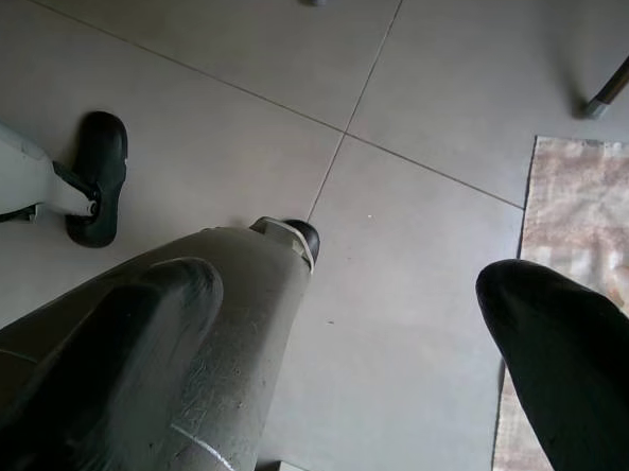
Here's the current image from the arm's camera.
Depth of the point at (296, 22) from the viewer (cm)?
59.7 cm.
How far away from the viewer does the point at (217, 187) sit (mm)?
623 mm.
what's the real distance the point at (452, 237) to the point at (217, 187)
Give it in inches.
13.7 in.
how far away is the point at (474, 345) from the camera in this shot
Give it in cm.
63.7 cm.
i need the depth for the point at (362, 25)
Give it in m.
0.595 m.
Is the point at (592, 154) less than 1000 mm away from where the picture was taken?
Yes.
